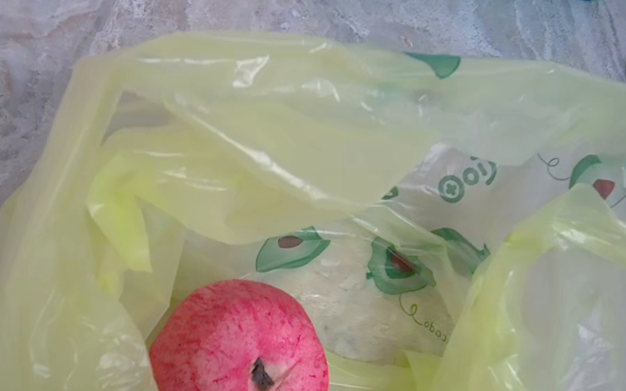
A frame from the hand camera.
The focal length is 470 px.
> What's the depth to the spot at column 99, row 37?
A: 5 in
B: 11 in
B
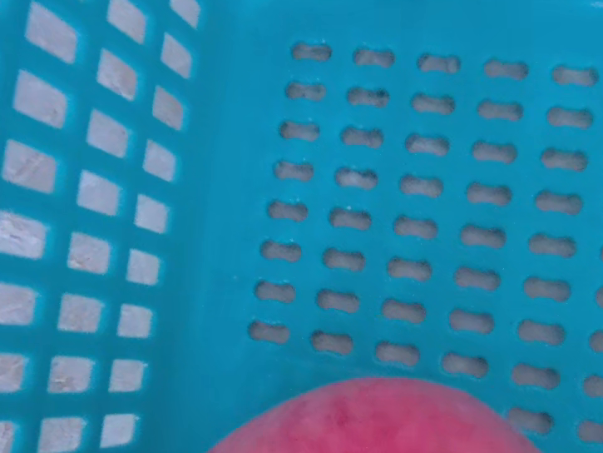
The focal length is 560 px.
> What's the depth to the spot at column 442, row 52?
A: 2 in
B: 5 in
C: 1 in
D: 3 in
B
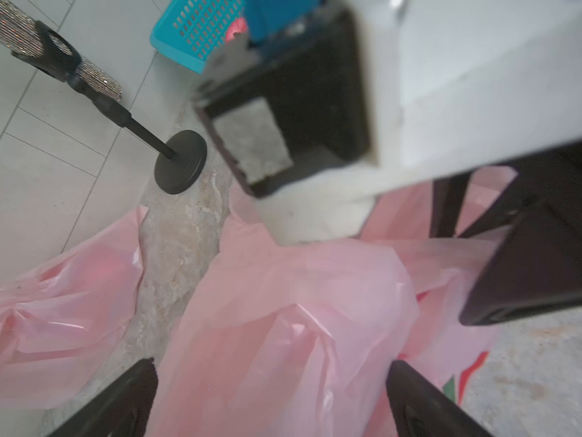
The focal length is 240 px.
> What's the depth to the spot at column 101, row 182?
A: 16 in
B: 33 in
A
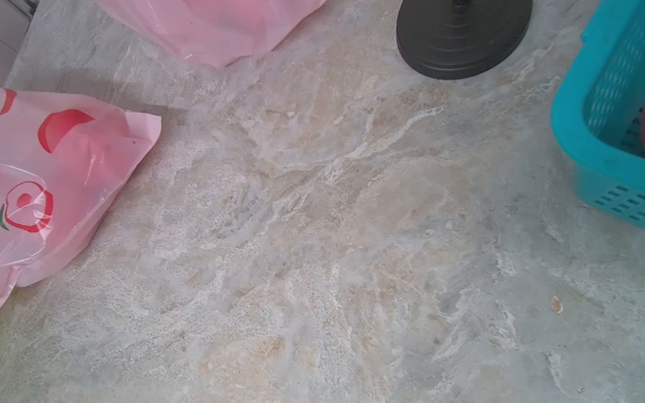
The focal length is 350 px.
> What's the depth to the spot at column 393, row 372?
A: 88 in
B: 21 in
C: 43 in
D: 10 in
D
